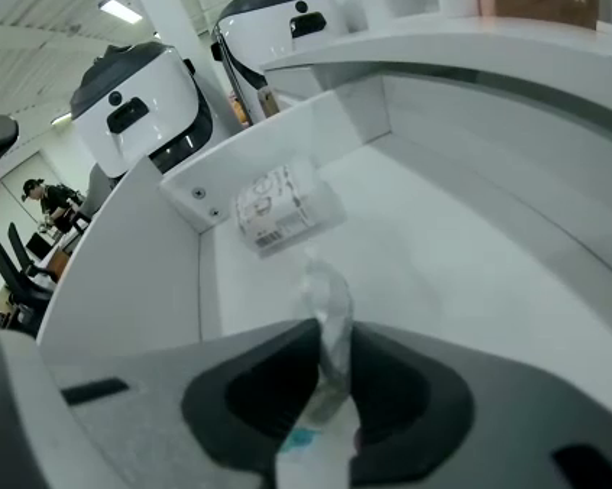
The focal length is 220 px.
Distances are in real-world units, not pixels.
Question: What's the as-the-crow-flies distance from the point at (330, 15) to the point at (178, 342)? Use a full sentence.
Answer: The vector from the point at (330, 15) to the point at (178, 342) has a length of 113.5 cm.

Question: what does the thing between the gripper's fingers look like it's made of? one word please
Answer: plastic

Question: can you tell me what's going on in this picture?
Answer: a gripper with dark fingertips is pinching a pale, crinkly item over a white tray with a printed white package in it, with white and black robot-like machines and a person in the background.

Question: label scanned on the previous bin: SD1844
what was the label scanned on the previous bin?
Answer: the label scanned on the previous bin was SD1844.

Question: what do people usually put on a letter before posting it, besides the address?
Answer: a postage stamp

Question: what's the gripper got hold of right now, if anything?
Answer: a pale, crinkly plastic-looking item

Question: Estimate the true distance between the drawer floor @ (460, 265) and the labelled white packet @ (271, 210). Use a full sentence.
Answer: The actual distance between the drawer floor @ (460, 265) and the labelled white packet @ (271, 210) is close to 14.6 cm.

